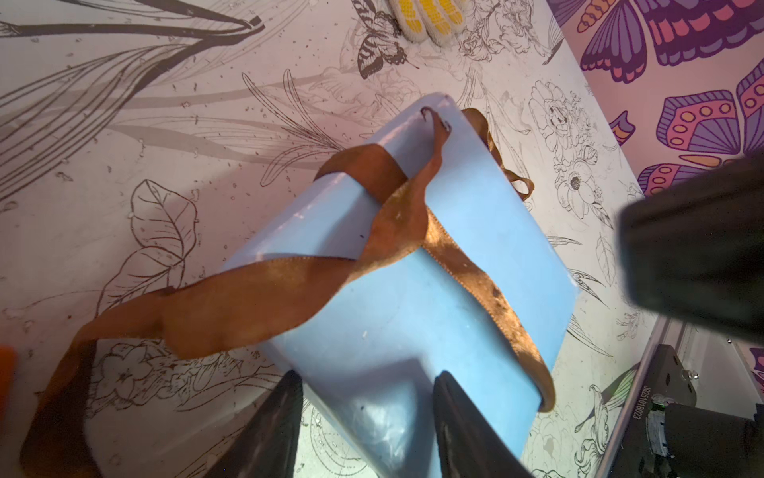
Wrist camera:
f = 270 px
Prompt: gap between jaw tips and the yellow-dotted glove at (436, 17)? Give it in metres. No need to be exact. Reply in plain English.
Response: The yellow-dotted glove at (436, 17) lies roughly 0.32 metres from the fingertips.

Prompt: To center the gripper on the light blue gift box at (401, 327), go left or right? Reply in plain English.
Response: Relative to the end effector, the light blue gift box at (401, 327) falls on the right.

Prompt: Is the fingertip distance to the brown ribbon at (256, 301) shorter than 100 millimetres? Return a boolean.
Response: True

